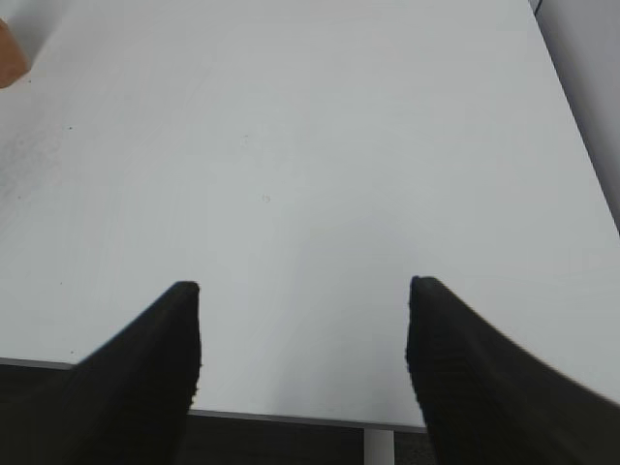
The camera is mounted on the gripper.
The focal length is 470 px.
measured fingertip distance to the white leg	26.0 cm
